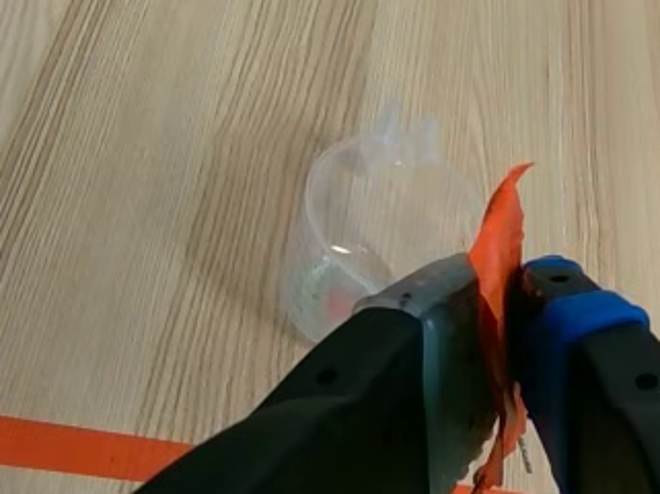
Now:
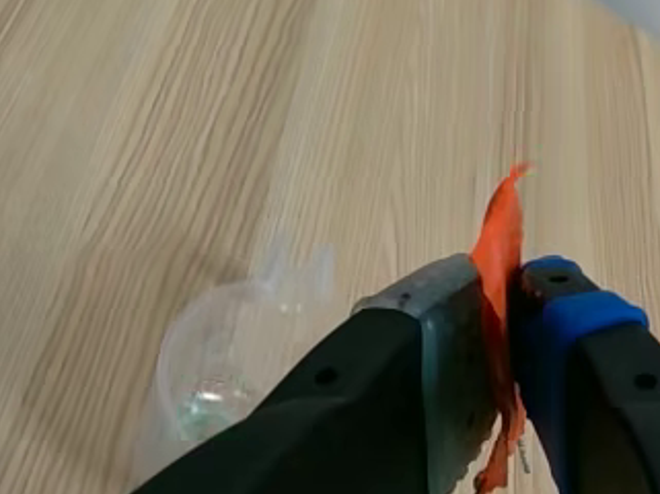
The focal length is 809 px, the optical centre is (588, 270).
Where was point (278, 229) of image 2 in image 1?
[379, 112]
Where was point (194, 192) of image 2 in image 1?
[304, 80]
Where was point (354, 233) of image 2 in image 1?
[445, 116]
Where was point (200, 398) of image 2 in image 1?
[331, 249]
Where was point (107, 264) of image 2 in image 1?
[240, 140]
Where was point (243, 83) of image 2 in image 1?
out of view
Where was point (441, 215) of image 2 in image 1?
[519, 101]
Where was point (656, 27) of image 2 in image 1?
out of view
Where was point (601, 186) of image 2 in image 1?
out of view
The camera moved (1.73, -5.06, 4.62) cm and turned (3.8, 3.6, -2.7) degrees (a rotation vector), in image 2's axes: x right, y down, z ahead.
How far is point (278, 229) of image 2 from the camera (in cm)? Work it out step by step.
Match in image 1: (379, 112)
Lens distortion: small
With the camera's turn undone = (379, 112) rotated by (-3.8, -3.6, 2.7) degrees = (333, 154)
Shift in y = 154 − 229 = -75 px
Pixels from centre = 154 − 270 = -116 px
Depth = (focal length × move down − pixels from centre × move ahead) ÷ shift = (809 × (-5.06) − (-116) × 4.62) ÷ (-75) = (-4093.54 − (-535.92)) ÷ (-75) = -3557.62 ÷ (-75) = 47.4 cm
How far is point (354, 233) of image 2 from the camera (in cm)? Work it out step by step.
Match in image 1: (445, 116)
Lens distortion: small
With the camera's turn undone = (445, 116) rotated by (-3.8, -3.6, 2.7) degrees = (400, 162)
Shift in y = 162 − 233 = -71 px
Pixels from centre = 162 − 270 = -108 px
Depth = (focal length × move down − pixels from centre × move ahead) ÷ shift = (809 × (-5.06) − (-108) × 4.62) ÷ (-71) = (-4093.54 − (-498.96)) ÷ (-71) = -3594.58 ÷ (-71) = 50.6 cm
